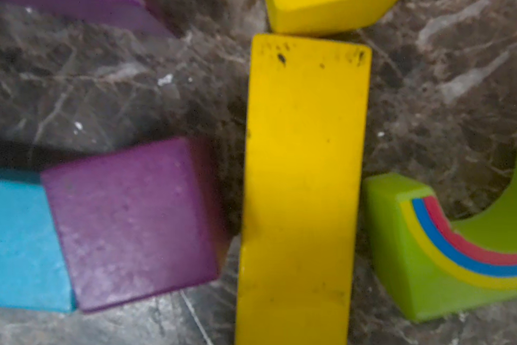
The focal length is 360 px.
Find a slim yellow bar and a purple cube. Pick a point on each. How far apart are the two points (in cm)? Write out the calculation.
Slim yellow bar: at (309, 75), depth ≈ 8.7 cm
Purple cube: at (135, 206), depth ≈ 7.2 cm
Gap in the image plane ≈ 4.5 cm
Depth gap = 8.7 - 7.2 = 1.5 cm
Straight-line distance = sqrt(gap in the image plane^2 + depth gap^2) = sqrt(4.5^2 + 1.5^2) = 4.7 cm
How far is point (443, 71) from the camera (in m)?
0.105
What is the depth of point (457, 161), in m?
0.108
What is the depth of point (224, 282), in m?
0.106
